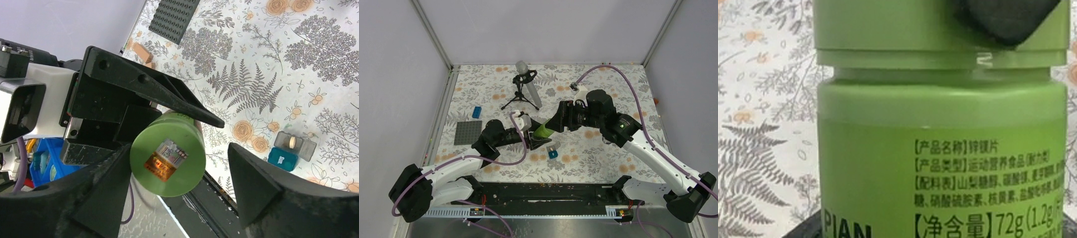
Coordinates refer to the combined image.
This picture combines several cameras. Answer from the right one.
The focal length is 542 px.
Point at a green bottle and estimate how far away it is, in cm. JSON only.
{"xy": [941, 216], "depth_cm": 8.9}
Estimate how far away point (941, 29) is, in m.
0.084
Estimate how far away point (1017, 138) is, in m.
0.090
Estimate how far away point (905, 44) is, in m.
0.084
